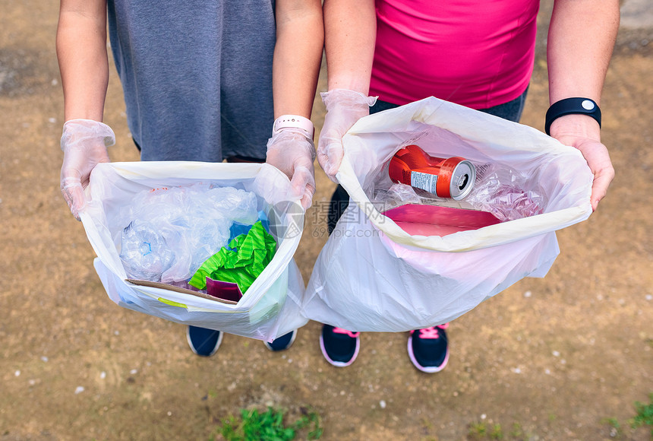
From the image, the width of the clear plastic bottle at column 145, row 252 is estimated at 3 in.
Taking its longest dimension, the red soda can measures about 5 in.
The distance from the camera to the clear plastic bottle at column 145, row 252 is 34 in.
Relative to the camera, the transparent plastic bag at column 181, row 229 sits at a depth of 35 in.
